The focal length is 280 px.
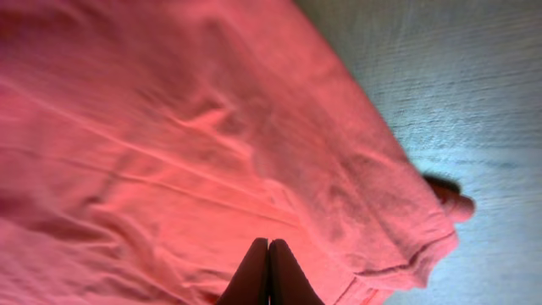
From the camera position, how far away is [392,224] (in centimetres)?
17.4

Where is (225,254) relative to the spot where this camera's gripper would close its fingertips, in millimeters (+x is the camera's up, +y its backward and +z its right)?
(-41, -106, -31)

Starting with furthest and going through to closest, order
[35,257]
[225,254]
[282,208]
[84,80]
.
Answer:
[35,257] > [225,254] > [282,208] > [84,80]

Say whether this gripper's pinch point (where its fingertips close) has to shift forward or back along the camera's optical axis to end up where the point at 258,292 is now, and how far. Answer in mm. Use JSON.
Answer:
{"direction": "back", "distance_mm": 36}

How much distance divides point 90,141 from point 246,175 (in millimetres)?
96

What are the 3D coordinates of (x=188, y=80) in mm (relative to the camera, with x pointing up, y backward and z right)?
(37, -142, -41)

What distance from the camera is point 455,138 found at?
0.150 m

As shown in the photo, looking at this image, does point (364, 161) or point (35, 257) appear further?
point (35, 257)

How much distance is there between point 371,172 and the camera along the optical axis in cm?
16.1

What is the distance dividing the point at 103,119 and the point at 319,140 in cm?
12.3

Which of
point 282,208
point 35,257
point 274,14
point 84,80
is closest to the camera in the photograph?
point 274,14

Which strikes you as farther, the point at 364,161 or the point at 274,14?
the point at 364,161

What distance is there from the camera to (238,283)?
0.205 feet

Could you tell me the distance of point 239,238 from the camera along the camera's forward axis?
7.66 inches

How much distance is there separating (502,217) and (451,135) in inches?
3.07

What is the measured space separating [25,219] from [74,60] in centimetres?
14.1

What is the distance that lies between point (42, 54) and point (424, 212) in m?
0.231

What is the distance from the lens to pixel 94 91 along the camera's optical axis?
147mm

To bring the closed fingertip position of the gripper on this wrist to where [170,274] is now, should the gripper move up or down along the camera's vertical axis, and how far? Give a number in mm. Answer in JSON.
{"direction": "down", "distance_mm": 65}

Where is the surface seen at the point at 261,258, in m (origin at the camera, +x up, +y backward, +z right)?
(-0.029, -0.075, -0.002)

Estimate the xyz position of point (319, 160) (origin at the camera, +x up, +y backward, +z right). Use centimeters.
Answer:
(-0.5, -16.1, 3.0)

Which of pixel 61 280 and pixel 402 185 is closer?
pixel 402 185

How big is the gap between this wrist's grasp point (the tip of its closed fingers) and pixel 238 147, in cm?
7.5

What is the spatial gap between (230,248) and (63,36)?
0.160 metres

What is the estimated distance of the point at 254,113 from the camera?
0.148 meters

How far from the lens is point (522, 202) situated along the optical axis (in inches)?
6.66

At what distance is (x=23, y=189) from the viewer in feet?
0.610
